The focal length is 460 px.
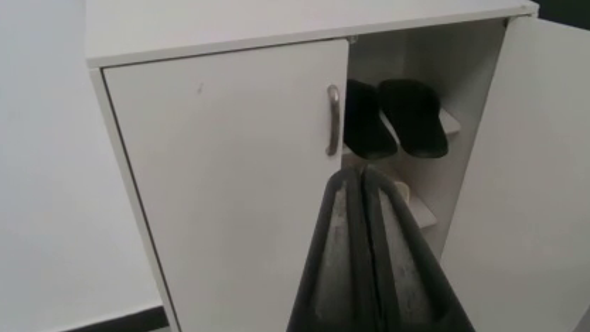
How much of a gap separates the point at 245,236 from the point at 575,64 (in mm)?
448

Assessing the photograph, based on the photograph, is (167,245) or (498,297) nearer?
(167,245)

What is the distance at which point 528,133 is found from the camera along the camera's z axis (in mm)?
616

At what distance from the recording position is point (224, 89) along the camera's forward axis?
450 mm

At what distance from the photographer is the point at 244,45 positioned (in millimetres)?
430

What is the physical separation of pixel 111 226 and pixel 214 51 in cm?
53.1

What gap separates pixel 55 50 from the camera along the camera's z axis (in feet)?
2.14

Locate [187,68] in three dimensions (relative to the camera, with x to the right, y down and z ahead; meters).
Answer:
(-0.096, -0.087, 0.427)

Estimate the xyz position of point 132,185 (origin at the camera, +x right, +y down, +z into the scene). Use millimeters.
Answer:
(-161, 21, 466)

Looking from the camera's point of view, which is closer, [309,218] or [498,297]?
[309,218]

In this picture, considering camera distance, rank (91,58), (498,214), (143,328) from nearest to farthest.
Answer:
(91,58) < (498,214) < (143,328)

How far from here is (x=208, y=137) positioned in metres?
0.47

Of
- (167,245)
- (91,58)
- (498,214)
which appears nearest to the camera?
(91,58)

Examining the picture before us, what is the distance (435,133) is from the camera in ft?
2.19

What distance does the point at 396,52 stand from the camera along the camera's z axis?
0.83 m

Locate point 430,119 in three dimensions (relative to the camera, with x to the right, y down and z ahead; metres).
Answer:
(0.207, -0.071, 0.698)

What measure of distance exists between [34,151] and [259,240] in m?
0.39

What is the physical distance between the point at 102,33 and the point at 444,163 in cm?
55.0

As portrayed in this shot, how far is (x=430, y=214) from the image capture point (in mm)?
835

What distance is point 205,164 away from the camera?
0.49 meters

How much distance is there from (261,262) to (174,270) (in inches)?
4.39

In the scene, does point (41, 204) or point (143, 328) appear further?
point (143, 328)

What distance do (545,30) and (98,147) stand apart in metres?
0.66
